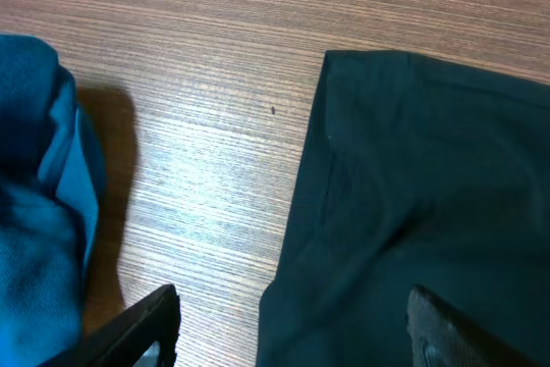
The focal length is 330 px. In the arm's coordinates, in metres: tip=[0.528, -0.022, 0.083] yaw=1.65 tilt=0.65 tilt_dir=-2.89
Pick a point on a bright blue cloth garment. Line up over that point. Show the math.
Bright blue cloth garment: at (36, 156)
Where the gripper would land: (315, 274)
Gap right in the image ~ -0.152 m
Gap up in the image ~ 0.062 m
Image right, in the arm's axes = (cos(yaw), sin(yaw)) = (cos(1.65), sin(1.65)) = (-0.079, 0.997)
Image up, in the arm's axes = (-sin(yaw), cos(yaw)) = (-0.997, -0.079)
Move = gap right * image right + gap up * image up = -0.152 * (-0.079, 0.997) + 0.062 * (-0.997, -0.079) = (-0.050, -0.156) m
Goal = tip + move = (0.528, -0.022) + (-0.050, -0.156) = (0.478, -0.178) m
Distance to move = sqrt((-0.050)**2 + (-0.156)**2) = 0.164 m
Lined up before the move (within 0.02 m)? 0.164 >= 0.02, so no
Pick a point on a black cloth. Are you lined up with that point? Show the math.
Black cloth: at (456, 197)
Where the gripper would land: (315, 274)
Gap right in the image ~ 0.076 m
Gap up in the image ~ 0.041 m
Image right, in the arm's axes = (cos(yaw), sin(yaw)) = (cos(1.65), sin(1.65)) = (-0.079, 0.997)
Image up, in the arm's axes = (-sin(yaw), cos(yaw)) = (-0.997, -0.079)
Move = gap right * image right + gap up * image up = 0.076 * (-0.079, 0.997) + 0.041 * (-0.997, -0.079) = (-0.047, 0.073) m
Goal = tip + move = (0.528, -0.022) + (-0.047, 0.073) = (0.481, 0.051) m
Distance to move = sqrt((-0.047)**2 + 0.073**2) = 0.087 m
Lined up (within 0.02 m)? 0.087 >= 0.02, so no
